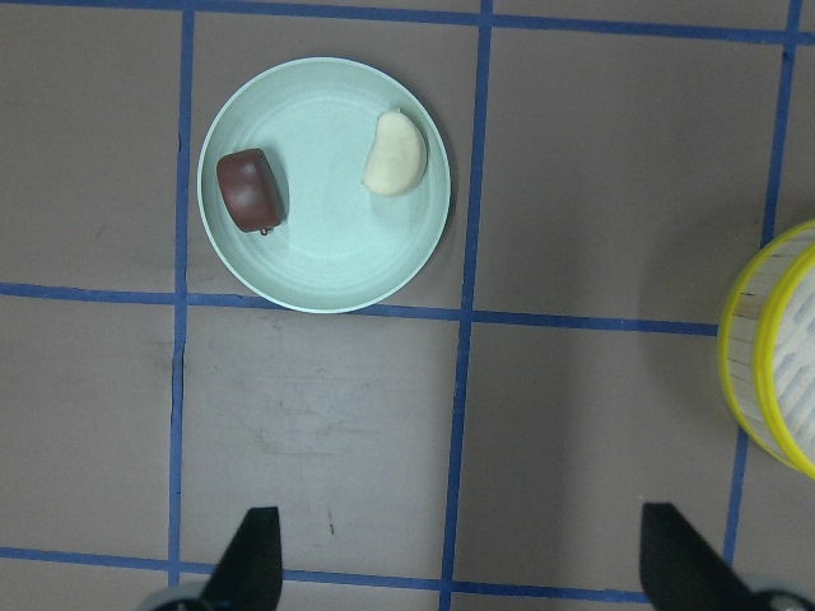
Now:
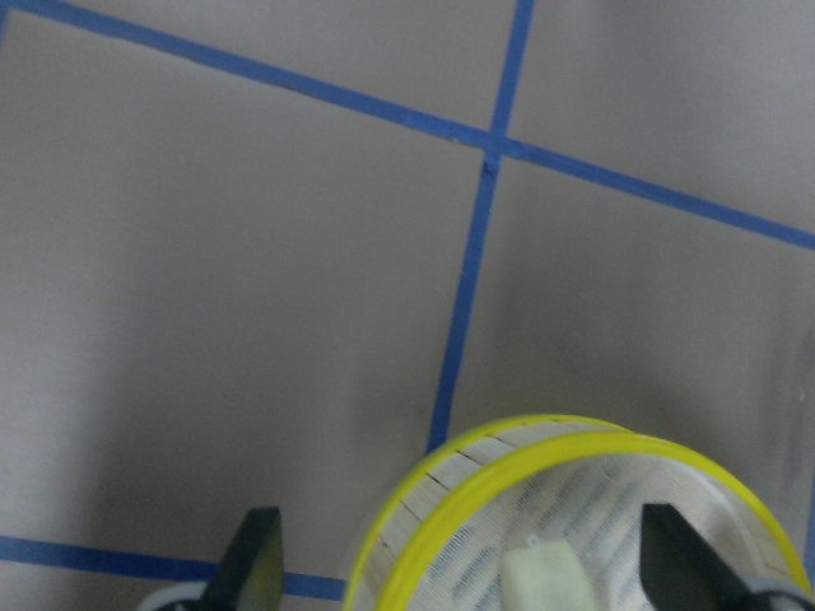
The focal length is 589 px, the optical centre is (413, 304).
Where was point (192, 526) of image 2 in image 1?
[630, 299]
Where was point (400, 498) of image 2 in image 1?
[753, 270]
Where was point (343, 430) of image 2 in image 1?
[708, 238]
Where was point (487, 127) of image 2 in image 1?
[784, 28]
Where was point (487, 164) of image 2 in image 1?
[786, 54]
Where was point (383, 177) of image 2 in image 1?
[717, 77]
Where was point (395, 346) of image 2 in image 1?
[735, 183]
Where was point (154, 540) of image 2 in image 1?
[611, 308]
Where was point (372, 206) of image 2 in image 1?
[712, 97]
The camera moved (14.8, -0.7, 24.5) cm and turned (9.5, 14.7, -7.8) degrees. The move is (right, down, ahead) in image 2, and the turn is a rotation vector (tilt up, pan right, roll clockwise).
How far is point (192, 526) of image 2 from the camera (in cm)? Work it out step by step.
Match in image 1: (630, 299)
Lens distortion: small
Without the rotation = (630, 299) rotated by (-9.5, -14.7, 7.8) degrees = (464, 414)
Disparity in x = 464 − 192 = 272 px
Pixels from centre = 464 − 413 = 51 px
Depth = (focal length × move right − pixels from centre × move ahead) ÷ disparity = (589 × 14.8 − 51 × 24.5) ÷ 272 = (8717.2 − 1249.5) ÷ 272 = 7467.7 ÷ 272 = 27.5 cm
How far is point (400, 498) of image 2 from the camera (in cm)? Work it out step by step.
Match in image 1: (753, 270)
Lens distortion: small
Without the rotation = (753, 270) rotated by (-9.5, -14.7, 7.8) degrees = (571, 399)
Disparity in x = 571 − 400 = 171 px
Pixels from centre = 571 − 413 = 158 px
Depth = (focal length × move right − pixels from centre × move ahead) ÷ disparity = (589 × 14.8 − 158 × 24.5) ÷ 171 = (8717.2 − 3871) ÷ 171 = 4846.2 ÷ 171 = 28.3 cm
